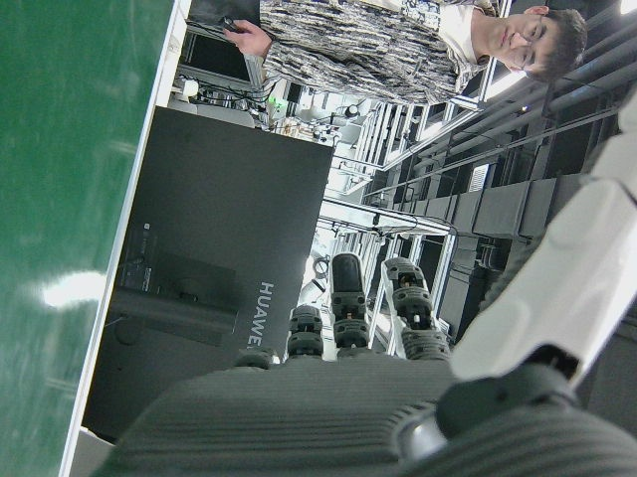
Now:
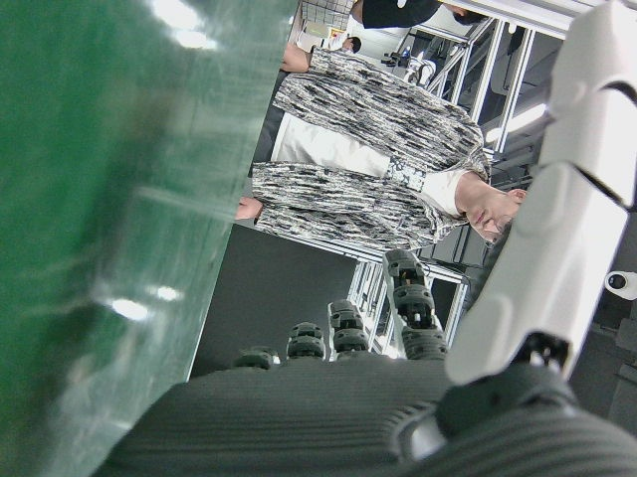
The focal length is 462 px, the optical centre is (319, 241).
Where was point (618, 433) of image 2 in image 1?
on the gripper
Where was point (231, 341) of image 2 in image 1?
[209, 235]
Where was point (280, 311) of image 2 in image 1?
[258, 202]
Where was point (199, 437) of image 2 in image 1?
on the gripper
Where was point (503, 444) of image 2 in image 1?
on the gripper
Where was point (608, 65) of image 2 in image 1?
out of view
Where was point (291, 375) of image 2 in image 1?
on the gripper
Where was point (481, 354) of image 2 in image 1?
on the gripper
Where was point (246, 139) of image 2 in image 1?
out of view
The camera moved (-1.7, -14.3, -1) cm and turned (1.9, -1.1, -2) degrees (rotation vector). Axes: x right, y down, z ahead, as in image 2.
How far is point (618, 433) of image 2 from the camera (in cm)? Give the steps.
Same point in image 1: it moves with the camera, so can't triangulate
Depth: about 6.3 cm
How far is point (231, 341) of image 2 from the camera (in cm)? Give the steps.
Same point in image 1: (209, 235)
Lens distortion: small
Without the rotation = (209, 235) rotated by (-1.9, 1.1, 2) degrees = (218, 247)
Disparity in y = 247 - 341 = -94 px
Pixels from centre = 247 - 241 = 6 px
Depth = (focal length * move down - pixels from centre * move ahead) / disparity = (462 * (-14.3) - 6 * (-1)) / (-94) = (-6606.6 - (-6)) / (-94) = -6600.6 / (-94) = 70.2 cm
